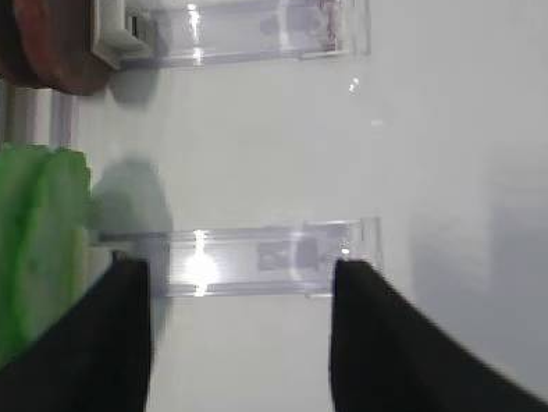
- estimated depth of point (264, 98): 36.1 cm
- camera range to point (2, 9): 29.7 cm
- direct distance point (164, 188)–point (150, 57): 7.4 cm
- deeper object, point (59, 60) vs point (164, 188): Point (164, 188)
